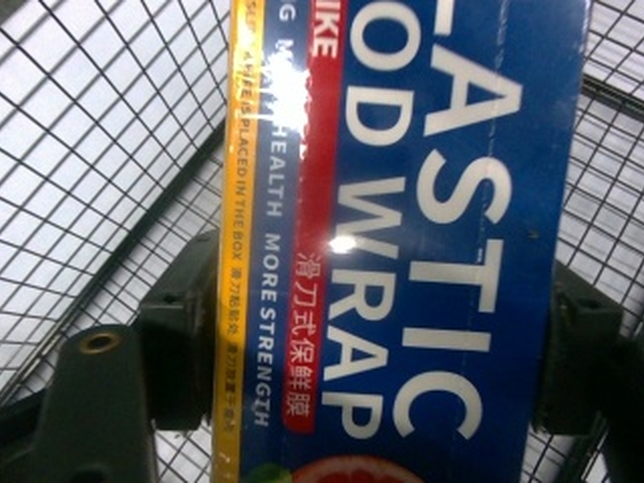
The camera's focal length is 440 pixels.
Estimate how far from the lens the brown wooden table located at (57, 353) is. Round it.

Can't see any brown wooden table

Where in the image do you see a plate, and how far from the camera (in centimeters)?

Not visible

